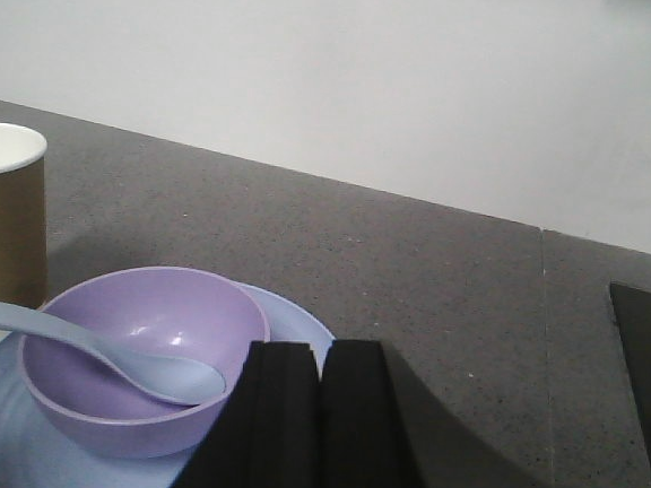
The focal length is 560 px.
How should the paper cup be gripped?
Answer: Gently around its sides, without crushing it.
How far back from the lens is the lavender bowl at (118, 320) in m? Just the number.
Answer: 0.363
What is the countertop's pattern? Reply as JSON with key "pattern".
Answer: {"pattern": "speckled"}
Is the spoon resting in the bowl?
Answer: Yes, its head is inside the bowl.
